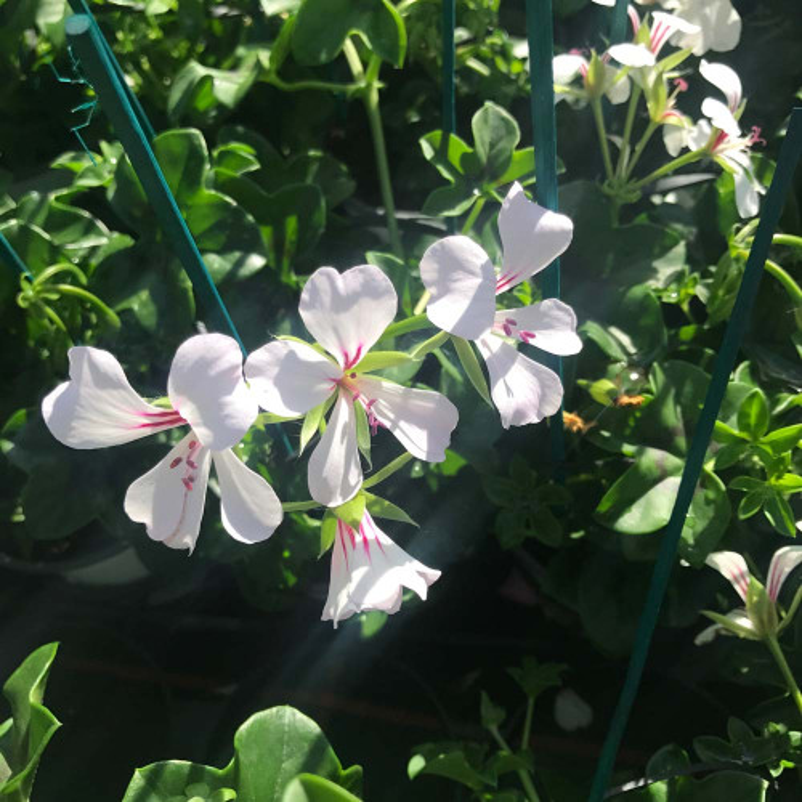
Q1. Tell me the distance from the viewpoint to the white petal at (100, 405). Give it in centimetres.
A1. Roughly 27.7 centimetres.

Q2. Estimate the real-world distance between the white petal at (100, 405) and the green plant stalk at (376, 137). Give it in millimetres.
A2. 163 millimetres or so.

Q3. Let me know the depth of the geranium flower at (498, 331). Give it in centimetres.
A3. Maybe 30.9 centimetres.

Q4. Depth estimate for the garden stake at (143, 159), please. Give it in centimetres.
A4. Estimated at 31.8 centimetres.

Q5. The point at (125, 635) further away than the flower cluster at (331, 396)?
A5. yes

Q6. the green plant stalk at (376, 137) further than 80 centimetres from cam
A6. no

